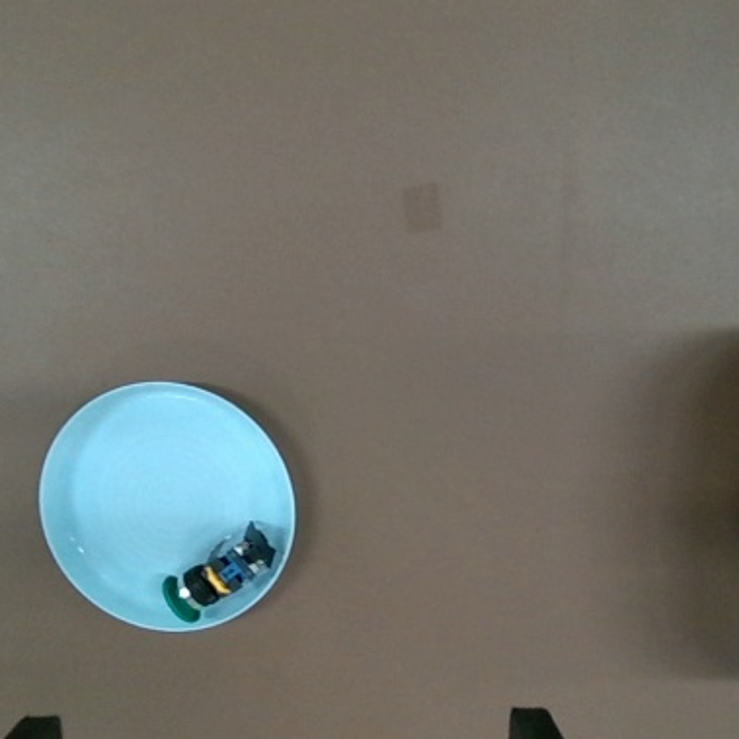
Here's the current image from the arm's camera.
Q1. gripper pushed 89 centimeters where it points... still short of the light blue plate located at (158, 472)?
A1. no

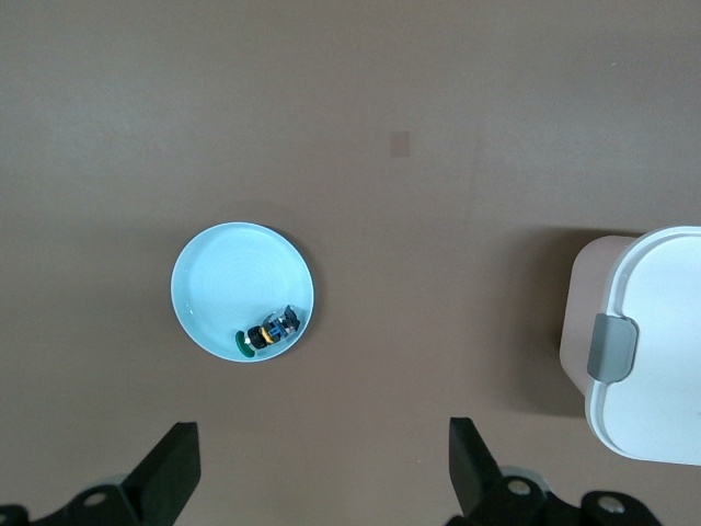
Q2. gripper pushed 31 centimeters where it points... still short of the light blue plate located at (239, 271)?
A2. yes

